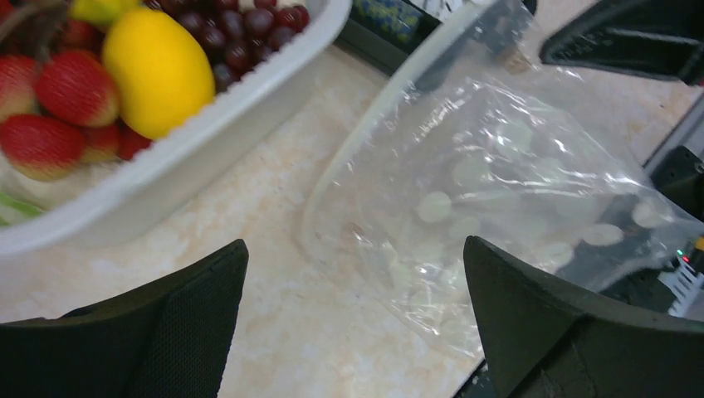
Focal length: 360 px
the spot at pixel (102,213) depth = 201 millimeters
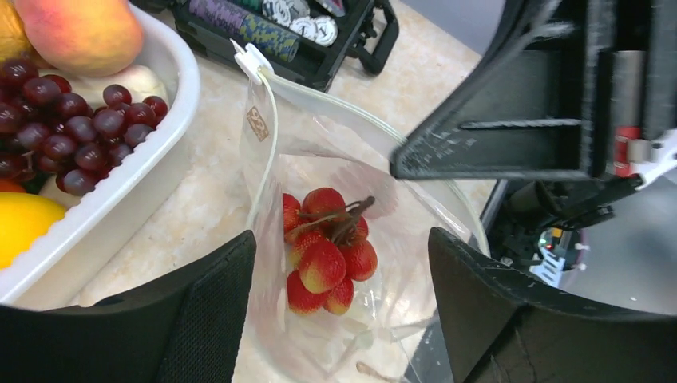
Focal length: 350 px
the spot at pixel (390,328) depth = 382 millimeters
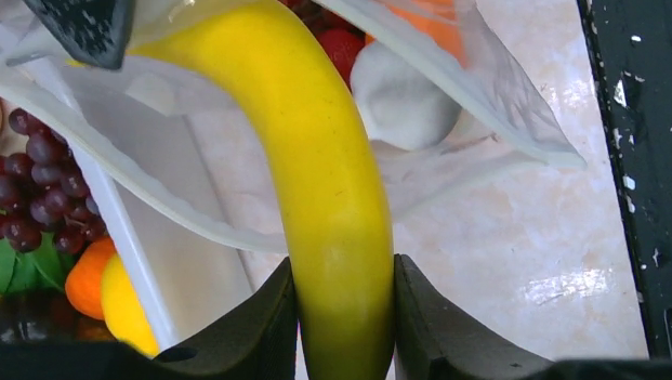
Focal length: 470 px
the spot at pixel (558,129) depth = 320 millimeters
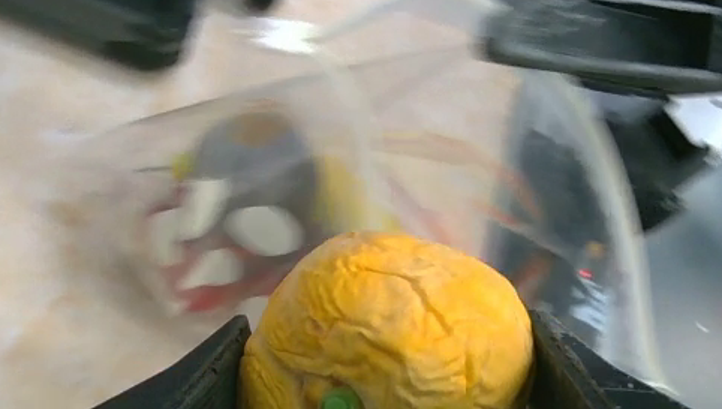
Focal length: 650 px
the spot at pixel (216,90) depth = 478 millimeters
